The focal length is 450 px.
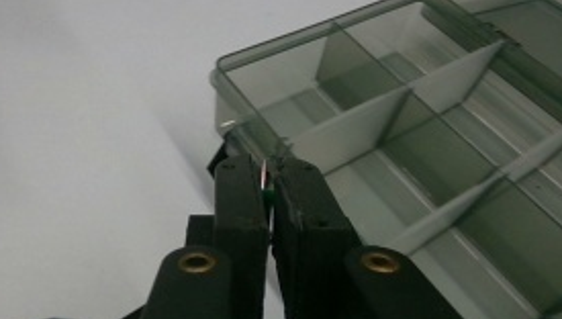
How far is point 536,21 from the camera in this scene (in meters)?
0.295

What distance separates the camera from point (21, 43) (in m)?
0.227

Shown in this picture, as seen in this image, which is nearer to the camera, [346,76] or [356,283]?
[356,283]

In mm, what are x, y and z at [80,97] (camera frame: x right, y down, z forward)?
(-100, -31, 211)

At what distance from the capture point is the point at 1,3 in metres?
0.244

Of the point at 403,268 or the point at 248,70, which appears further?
the point at 248,70

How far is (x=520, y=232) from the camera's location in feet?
0.565

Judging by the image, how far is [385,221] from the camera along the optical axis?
19.7cm

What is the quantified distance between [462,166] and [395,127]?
0.112ft

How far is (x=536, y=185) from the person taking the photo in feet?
0.729

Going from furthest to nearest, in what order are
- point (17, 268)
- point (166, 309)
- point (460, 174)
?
point (460, 174), point (17, 268), point (166, 309)

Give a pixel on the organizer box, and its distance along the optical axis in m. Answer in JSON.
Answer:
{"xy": [448, 138], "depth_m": 0.181}

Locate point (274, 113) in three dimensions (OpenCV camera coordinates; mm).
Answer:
(-4, -23, 223)

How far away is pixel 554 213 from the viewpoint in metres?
0.213

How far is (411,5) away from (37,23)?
20.4 cm

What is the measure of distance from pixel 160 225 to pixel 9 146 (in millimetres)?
81

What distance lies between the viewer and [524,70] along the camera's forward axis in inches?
8.51

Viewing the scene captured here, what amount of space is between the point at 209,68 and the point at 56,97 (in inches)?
3.15
